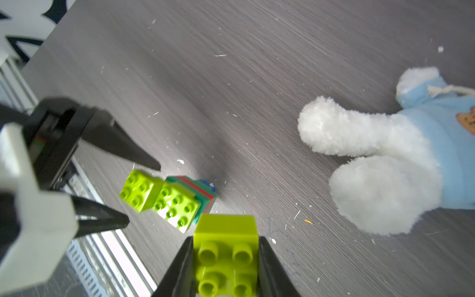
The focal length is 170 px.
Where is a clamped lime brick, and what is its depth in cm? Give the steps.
Pixel: (142, 187)
Opposite edges: (125, 183), (155, 198)
Size in the image = sqrt((155 - 125)^2 + (198 - 183)^2) = 34 px
Real size: about 3.7 cm
Depth = focal length * real size / size in the image = 170 * 3.7 / 34 = 18.5 cm
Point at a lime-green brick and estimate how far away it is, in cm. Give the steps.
Pixel: (177, 206)
Opposite edges: (158, 194), (194, 216)
Size in the image = sqrt((194 - 158)^2 + (216 - 194)^2) = 42 px
Real size: about 4.7 cm
Depth = focal length * real size / size in the image = 170 * 4.7 / 42 = 19.0 cm
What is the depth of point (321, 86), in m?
0.292
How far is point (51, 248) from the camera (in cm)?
7.6
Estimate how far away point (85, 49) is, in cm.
42.5
